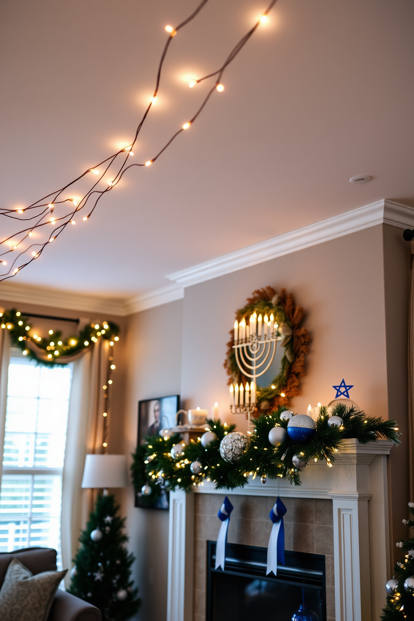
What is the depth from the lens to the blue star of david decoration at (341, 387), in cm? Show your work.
Edge pixels: (332, 386), (353, 386)
True size parallel to the image plane ~ 12.4 cm
Apparent size = 353 - 332 = 21 px
Focal length ~ 600 px
Depth = focal length * true size / apparent size = 600 * 12.4 / 21 = 354.3 cm
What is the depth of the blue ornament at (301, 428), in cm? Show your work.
Edge pixels: (287, 428), (316, 428)
True size parallel to the image plane ~ 15.4 cm
Apparent size = 316 - 287 = 29 px
Depth = focal length * true size / apparent size = 600 * 15.4 / 29 = 318.6 cm
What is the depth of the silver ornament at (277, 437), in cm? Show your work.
Edge pixels: (277, 426), (277, 446)
True size parallel to the image plane ~ 10.9 cm
Apparent size = 446 - 426 = 20 px
Depth = focal length * true size / apparent size = 600 * 10.9 / 20 = 327.0 cm
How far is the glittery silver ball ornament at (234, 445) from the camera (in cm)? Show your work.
Edge pixels: (242, 432), (224, 460)
True size parallel to the image plane ~ 19.9 cm
Apparent size = sqrt((242 - 224)**2 + (460 - 432)**2) = 33 px
Depth = focal length * true size / apparent size = 600 * 19.9 / 33 = 361.8 cm
